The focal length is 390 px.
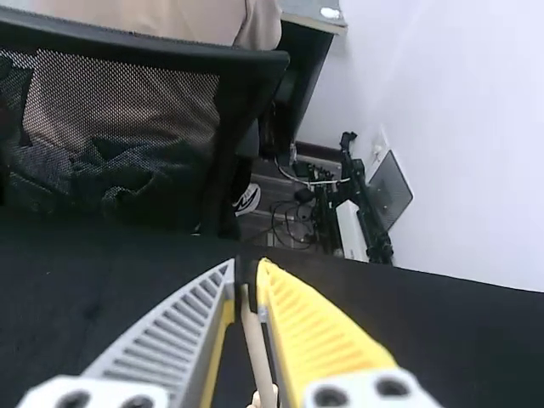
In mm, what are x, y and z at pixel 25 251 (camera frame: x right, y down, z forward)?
(-274, 60, 447)

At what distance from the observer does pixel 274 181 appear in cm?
175.5

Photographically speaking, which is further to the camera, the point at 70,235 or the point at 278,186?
the point at 278,186

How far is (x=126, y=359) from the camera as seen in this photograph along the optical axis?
83 millimetres

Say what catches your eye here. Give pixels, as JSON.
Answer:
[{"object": "mesh chair", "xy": [128, 111]}]

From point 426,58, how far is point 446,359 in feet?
4.227

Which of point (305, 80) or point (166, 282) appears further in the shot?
point (305, 80)

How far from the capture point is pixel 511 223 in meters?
0.993

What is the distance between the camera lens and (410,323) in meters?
0.535

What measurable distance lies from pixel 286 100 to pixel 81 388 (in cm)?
194.8

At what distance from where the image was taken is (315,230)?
1.625 meters

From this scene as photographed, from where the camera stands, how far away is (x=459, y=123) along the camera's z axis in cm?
124.9

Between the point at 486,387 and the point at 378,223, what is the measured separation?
1.155 m

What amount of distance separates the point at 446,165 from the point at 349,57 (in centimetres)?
76.3

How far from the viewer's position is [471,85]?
1.216 metres

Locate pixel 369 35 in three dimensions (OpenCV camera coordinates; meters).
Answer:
(0.466, -0.714, 1.694)

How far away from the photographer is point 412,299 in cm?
56.6

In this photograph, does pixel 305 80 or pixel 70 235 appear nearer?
pixel 70 235
